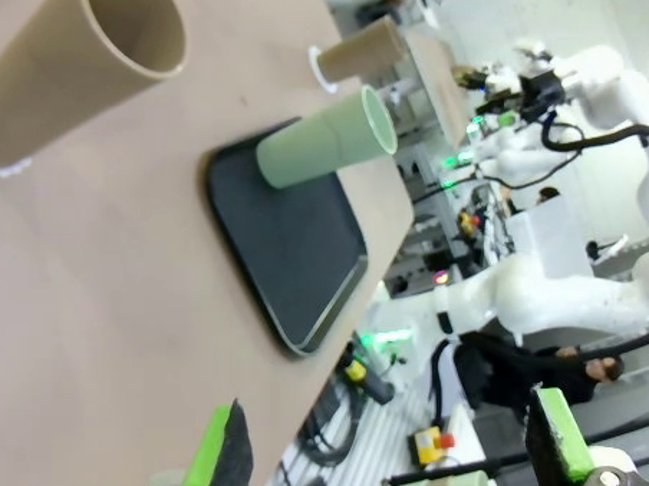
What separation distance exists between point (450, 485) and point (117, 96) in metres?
0.72

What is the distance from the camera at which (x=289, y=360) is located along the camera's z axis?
0.58 metres

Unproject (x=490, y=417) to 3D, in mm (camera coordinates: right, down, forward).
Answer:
(1077, 1158, 3188)

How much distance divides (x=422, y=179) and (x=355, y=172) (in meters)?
1.56

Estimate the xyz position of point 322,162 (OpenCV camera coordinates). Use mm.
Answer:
(-3, -95, 611)

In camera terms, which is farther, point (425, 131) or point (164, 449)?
point (425, 131)

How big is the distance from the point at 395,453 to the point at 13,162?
0.98 m

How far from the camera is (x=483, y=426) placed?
3205 mm

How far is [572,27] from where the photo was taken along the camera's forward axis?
160.66 inches

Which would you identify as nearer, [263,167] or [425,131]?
[263,167]

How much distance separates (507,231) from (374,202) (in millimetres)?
1969

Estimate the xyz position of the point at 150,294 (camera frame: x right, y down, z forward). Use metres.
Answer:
(-0.147, 0.044, 0.422)

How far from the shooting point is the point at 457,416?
1353mm

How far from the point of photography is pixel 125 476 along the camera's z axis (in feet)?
1.11

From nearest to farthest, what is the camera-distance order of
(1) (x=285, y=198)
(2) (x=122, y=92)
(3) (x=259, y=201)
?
1. (2) (x=122, y=92)
2. (3) (x=259, y=201)
3. (1) (x=285, y=198)

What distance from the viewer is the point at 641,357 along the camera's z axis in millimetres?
3853

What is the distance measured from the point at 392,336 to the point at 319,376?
50.6 centimetres

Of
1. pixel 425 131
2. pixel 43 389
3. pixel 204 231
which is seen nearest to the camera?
pixel 43 389

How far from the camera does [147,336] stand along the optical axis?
406mm

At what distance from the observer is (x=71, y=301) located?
1.145 feet

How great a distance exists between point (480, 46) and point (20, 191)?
4.67m

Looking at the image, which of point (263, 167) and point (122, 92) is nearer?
point (122, 92)

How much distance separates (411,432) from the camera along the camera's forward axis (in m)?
1.18
